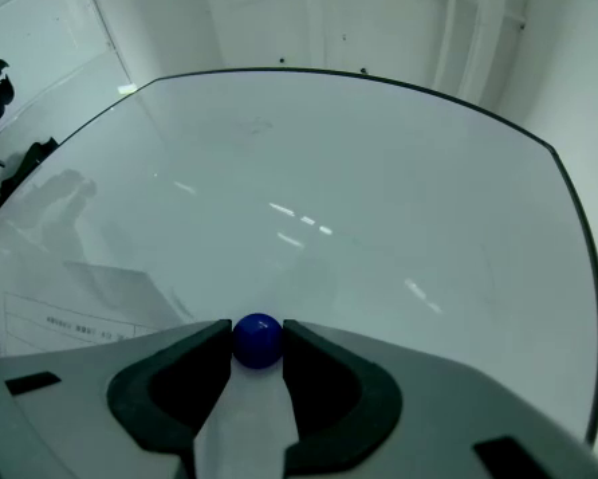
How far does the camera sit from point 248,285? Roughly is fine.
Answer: Depth: 12cm.
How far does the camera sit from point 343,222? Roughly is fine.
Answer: Depth: 15cm.
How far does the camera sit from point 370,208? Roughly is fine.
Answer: Depth: 15cm.
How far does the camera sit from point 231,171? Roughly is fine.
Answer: Depth: 18cm.
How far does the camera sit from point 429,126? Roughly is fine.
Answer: Depth: 22cm.
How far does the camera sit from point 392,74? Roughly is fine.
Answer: Depth: 169cm.
